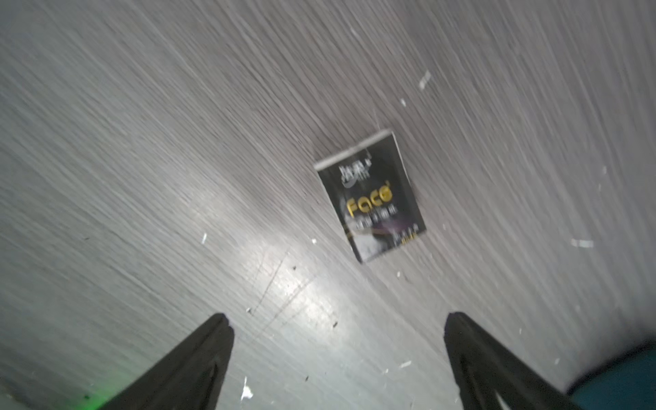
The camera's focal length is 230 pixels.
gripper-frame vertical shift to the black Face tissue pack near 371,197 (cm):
3.0 up
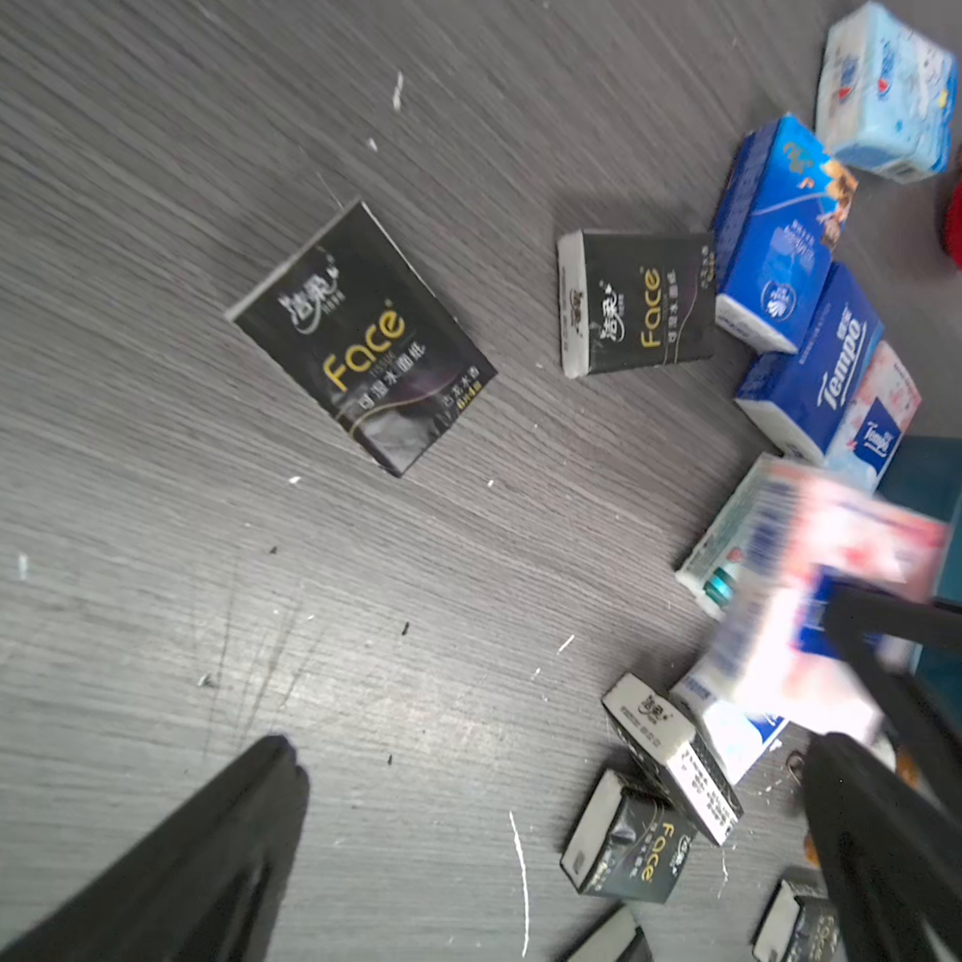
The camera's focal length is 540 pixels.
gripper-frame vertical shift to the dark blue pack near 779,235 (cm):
6.8 up
